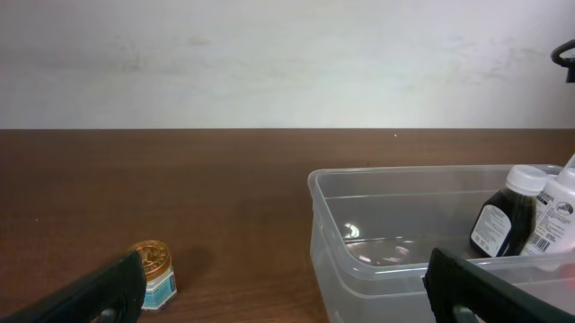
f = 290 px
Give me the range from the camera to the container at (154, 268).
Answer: I'd estimate 24.0cm.
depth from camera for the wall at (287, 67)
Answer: 58.2cm.
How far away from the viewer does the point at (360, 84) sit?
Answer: 62.7cm, roughly.
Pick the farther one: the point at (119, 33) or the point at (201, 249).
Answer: I think the point at (119, 33).
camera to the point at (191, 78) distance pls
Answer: The camera is 55.7cm from the point at (191, 78).
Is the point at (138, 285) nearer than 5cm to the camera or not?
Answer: no
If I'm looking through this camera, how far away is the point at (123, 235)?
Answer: Close to 33.3cm.
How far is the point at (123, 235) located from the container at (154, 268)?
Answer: 12.2cm or so.
